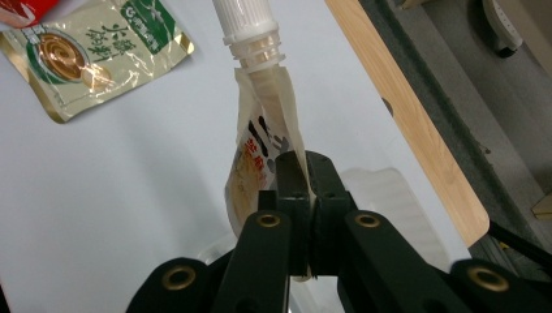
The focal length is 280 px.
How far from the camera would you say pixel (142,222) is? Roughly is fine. 30 centimetres.
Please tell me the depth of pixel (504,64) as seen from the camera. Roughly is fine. 151 centimetres.
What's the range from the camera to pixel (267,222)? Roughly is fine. 7 centimetres.
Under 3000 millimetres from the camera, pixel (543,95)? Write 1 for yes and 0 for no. 1
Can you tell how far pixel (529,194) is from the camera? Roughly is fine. 130 centimetres.
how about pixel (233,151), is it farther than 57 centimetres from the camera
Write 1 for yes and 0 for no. 0
